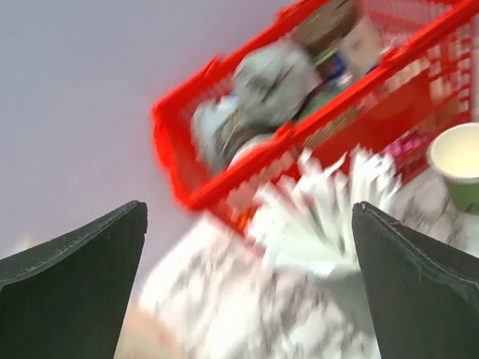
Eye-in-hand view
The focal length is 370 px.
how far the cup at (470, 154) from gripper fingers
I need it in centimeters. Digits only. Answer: 38.8
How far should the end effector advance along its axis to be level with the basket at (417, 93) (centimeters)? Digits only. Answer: 29.0
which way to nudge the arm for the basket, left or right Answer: right
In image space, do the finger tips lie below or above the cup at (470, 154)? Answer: below
